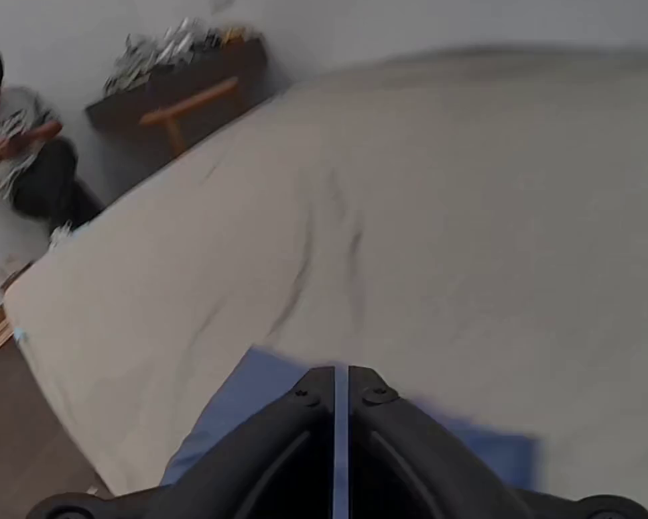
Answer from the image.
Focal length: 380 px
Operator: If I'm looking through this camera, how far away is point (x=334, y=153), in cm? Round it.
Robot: roughly 74 cm
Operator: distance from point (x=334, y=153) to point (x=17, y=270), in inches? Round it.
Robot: roughly 65 in
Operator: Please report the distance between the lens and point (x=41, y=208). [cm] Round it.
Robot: roughly 127 cm
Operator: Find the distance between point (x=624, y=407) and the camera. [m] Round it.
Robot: roughly 0.22 m
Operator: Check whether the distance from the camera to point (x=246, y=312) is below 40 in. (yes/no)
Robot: yes
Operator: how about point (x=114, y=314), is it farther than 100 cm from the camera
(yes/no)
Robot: no
